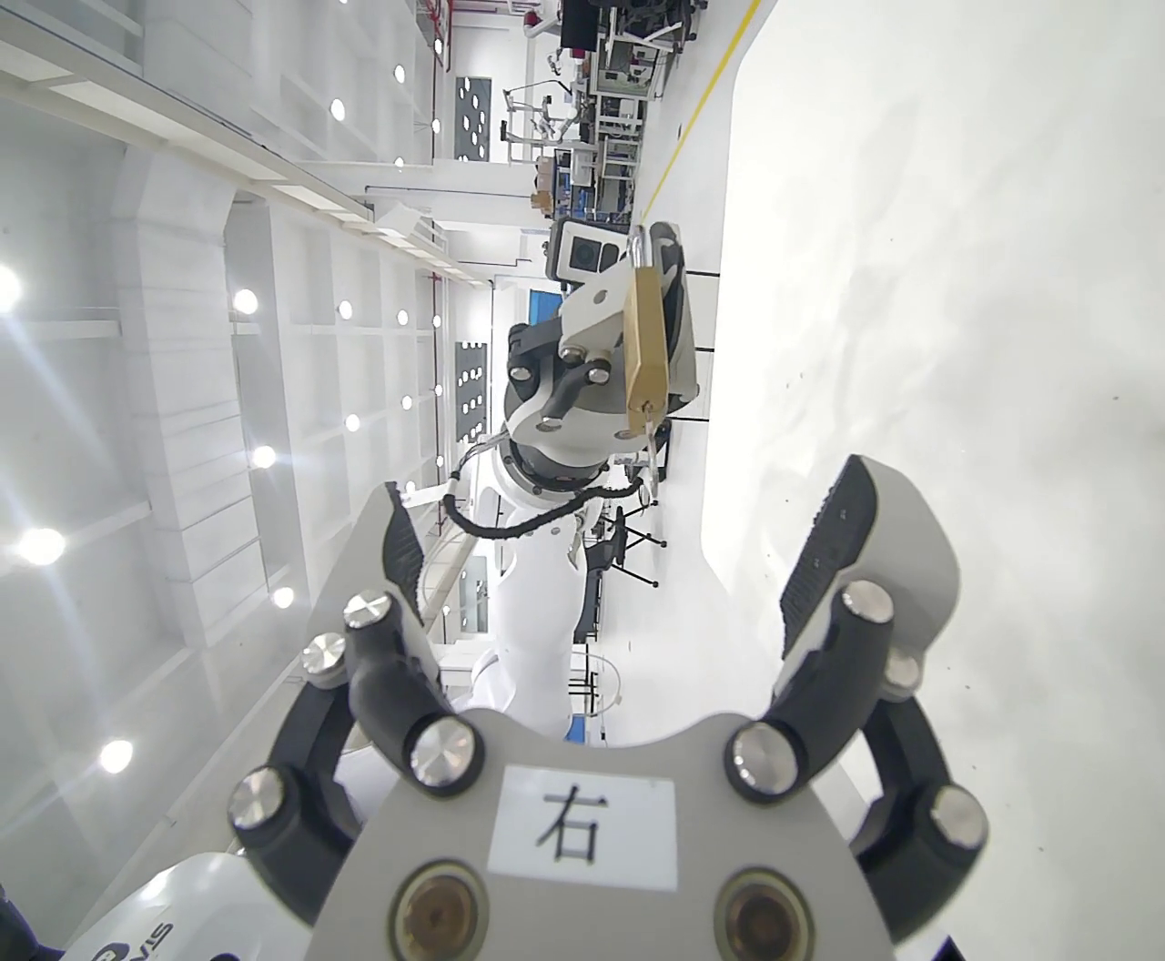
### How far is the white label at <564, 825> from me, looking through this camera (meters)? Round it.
about 0.06 meters

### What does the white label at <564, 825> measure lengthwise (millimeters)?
about 26 millimeters

